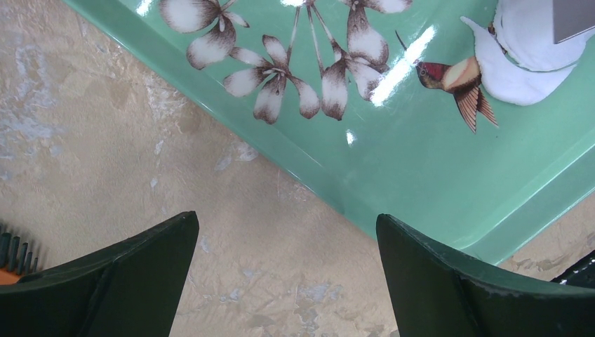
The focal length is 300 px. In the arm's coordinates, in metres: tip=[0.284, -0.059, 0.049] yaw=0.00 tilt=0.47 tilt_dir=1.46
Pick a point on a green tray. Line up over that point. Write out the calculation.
Green tray: at (478, 187)
Spot straight below the gripper: (284, 186)
Offset right in the picture: about 0.127 m
Offset up in the picture: about -0.004 m
Picture right, in the arm's axes = (cos(yaw), sin(yaw)) = (cos(0.00), sin(0.00)) = (1.000, 0.000)
Picture up, in the arm's axes = (-sin(yaw), cos(yaw)) = (0.000, 1.000)
Move = offset right * picture right + offset up * picture up = 0.127 * (1.000, 0.000) + (-0.004) * (0.000, 1.000) = (0.127, -0.004) m
Target = tip + move = (0.284, -0.059) + (0.127, -0.004) = (0.411, -0.063) m
Length of the move = sqrt(0.127^2 + (-0.004)^2) = 0.127 m
Already lined up (within 0.02 m)? 0.127 >= 0.02, so no
